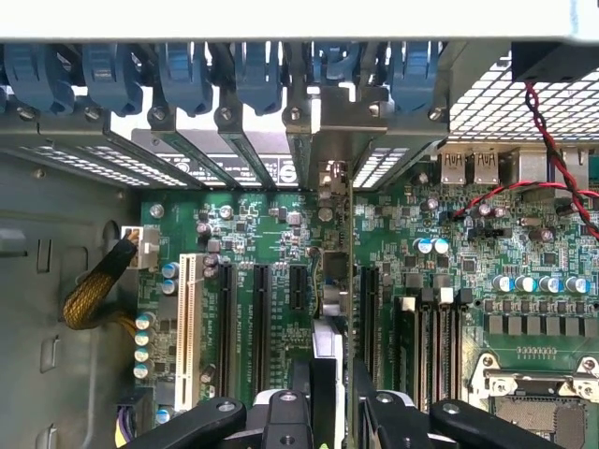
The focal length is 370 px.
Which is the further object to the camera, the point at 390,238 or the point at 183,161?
the point at 390,238

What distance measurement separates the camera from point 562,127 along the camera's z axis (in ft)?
0.525

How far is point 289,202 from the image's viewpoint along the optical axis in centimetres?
21.8

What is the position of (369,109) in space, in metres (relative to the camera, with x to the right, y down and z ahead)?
(0.020, -0.035, 0.107)

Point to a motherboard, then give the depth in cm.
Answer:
(525, 253), 21.1 cm

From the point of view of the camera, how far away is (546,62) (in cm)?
8.0

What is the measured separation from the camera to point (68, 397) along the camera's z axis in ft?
0.559

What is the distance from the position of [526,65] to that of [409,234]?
13.7 cm

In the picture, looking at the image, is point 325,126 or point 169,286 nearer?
point 325,126

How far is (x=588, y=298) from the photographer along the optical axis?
0.682 ft

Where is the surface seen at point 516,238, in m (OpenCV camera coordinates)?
(0.126, 0.006, 0.212)

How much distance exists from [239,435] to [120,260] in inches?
4.02

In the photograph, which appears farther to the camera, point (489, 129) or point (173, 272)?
point (173, 272)

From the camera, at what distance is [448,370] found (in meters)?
0.207

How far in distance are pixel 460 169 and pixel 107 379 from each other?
225 millimetres

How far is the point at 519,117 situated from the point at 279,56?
106mm

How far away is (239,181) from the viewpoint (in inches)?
7.91

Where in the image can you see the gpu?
(334, 282)

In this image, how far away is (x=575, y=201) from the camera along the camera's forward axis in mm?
107
